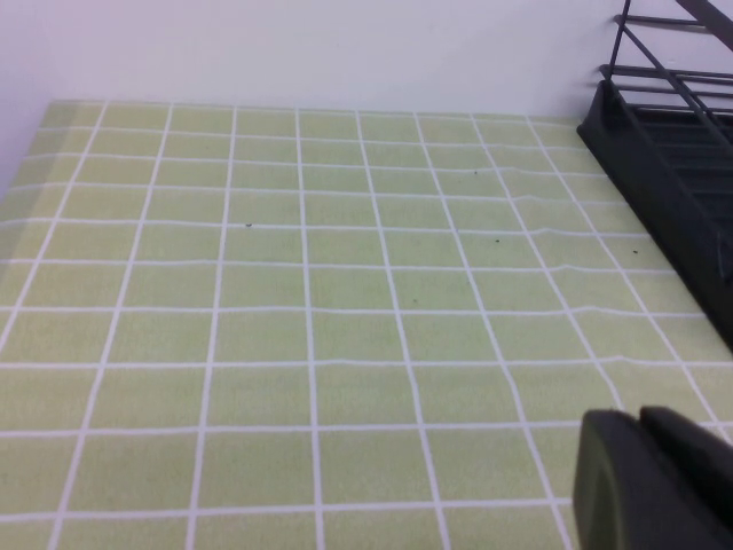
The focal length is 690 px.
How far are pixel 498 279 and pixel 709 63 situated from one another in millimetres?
312

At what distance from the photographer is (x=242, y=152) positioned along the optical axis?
0.490 m

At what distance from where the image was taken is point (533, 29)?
0.527 meters

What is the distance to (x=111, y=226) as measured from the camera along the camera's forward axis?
0.417m

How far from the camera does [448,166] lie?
19.25 inches

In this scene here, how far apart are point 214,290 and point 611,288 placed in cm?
21.8

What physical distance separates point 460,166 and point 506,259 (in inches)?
4.50

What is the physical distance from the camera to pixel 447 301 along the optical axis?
0.369 m

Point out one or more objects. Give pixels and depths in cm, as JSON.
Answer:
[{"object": "rack", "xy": [664, 172], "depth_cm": 44.7}]

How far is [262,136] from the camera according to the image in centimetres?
50.9

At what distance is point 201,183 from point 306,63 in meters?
0.142

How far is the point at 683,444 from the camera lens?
96mm

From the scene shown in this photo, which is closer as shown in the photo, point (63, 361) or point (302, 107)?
point (63, 361)

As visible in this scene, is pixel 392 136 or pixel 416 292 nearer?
pixel 416 292

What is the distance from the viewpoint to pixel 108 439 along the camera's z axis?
0.293 metres

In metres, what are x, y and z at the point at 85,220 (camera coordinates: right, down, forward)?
(-0.167, -0.038, 0.420)

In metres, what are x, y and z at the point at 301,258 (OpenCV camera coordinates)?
(-0.035, -0.015, 0.396)
